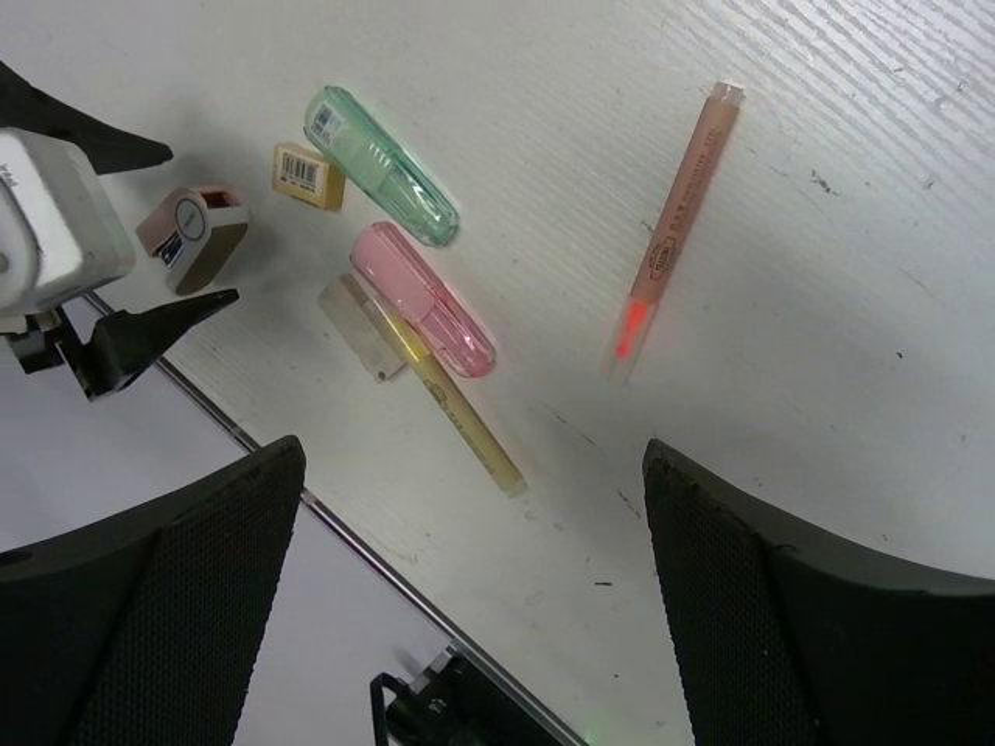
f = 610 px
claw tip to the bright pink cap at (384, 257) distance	15.6 cm
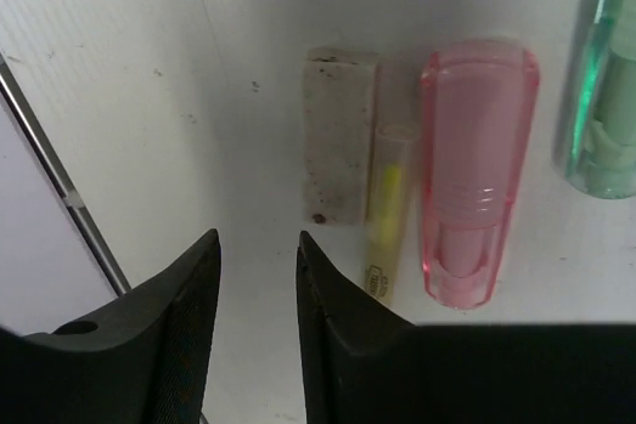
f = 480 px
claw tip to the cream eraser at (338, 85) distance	5.4 cm
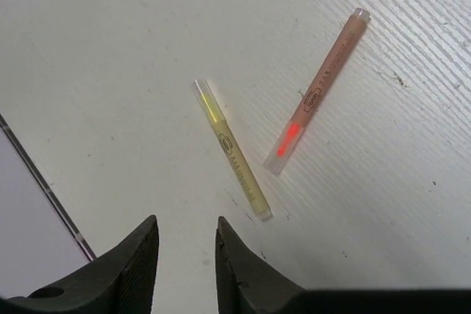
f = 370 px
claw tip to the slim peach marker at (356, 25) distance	17.7 cm
